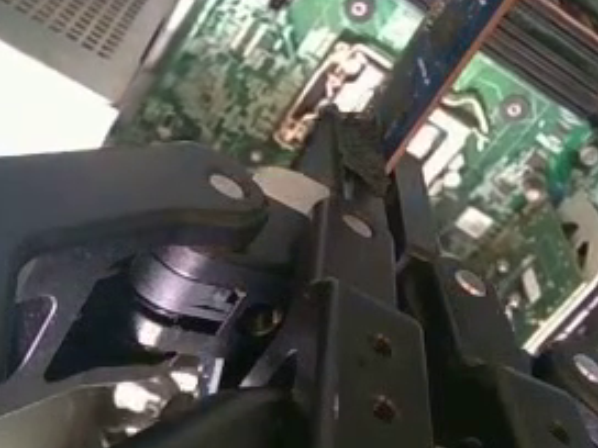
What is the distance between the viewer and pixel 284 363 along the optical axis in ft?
0.329

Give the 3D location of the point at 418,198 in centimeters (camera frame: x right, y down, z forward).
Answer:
(2.0, -0.4, 14.5)

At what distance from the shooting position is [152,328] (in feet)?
0.354

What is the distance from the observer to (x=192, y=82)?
0.346m

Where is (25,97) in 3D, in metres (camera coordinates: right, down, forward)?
(-0.061, -0.028, 0.195)

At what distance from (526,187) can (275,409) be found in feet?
0.968

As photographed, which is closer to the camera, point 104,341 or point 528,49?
point 104,341

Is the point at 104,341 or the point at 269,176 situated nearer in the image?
the point at 104,341

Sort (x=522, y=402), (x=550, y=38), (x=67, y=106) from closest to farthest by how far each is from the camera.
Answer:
(x=522, y=402) → (x=67, y=106) → (x=550, y=38)

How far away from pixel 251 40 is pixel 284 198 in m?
0.217

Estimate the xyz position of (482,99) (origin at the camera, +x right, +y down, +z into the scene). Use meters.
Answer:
(0.073, -0.050, 0.343)

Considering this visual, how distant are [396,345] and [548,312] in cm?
23.6

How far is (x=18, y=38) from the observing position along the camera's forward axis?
194mm

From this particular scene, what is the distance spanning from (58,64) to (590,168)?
0.239m

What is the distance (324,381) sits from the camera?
3.25 inches

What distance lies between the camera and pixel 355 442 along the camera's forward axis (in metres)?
0.076

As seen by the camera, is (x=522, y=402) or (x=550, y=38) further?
(x=550, y=38)

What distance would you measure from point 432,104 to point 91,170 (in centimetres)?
6.7

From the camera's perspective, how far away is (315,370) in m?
0.085

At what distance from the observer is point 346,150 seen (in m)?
0.147

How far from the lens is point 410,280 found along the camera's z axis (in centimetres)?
13.1

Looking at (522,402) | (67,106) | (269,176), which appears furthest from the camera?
(67,106)

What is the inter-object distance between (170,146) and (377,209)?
3.6 centimetres
